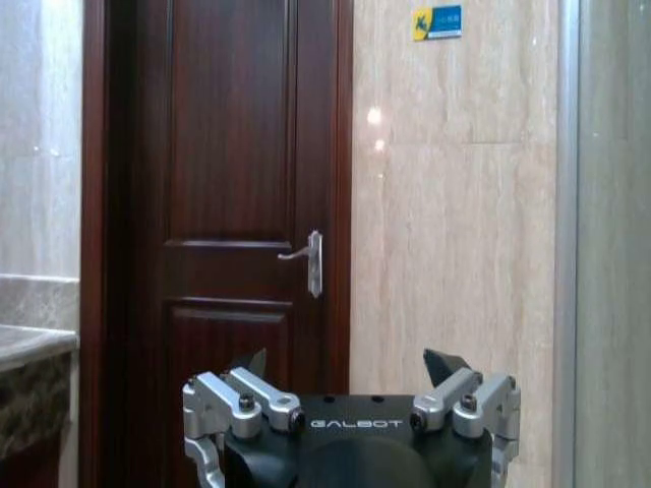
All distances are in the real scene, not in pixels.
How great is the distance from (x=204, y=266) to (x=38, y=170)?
0.584m

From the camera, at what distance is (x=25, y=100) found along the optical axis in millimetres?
1073

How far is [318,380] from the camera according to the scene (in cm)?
100.1

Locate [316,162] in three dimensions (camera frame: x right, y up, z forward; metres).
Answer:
(-0.033, 0.198, 1.008)

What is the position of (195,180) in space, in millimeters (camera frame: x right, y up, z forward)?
(-432, 168, 1078)

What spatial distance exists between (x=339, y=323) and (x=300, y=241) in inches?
9.70

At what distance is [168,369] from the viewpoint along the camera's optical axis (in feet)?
3.585

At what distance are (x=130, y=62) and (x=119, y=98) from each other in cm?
11.3

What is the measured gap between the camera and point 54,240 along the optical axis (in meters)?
1.041

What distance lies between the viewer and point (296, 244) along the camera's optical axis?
1020 millimetres

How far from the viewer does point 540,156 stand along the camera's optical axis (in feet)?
2.684

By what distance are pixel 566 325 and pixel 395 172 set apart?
499 millimetres

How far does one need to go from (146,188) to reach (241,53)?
0.463 metres

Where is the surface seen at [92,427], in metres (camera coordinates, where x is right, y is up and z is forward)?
(-0.726, -0.414, 1.007)

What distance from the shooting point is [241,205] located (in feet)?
3.448

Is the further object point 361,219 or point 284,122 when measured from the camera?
point 284,122

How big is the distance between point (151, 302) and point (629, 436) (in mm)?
1346

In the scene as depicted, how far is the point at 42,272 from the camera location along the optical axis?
3.423 ft

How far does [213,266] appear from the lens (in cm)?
106.6

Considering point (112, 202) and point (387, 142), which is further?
point (112, 202)

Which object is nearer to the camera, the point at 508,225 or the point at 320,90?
the point at 508,225
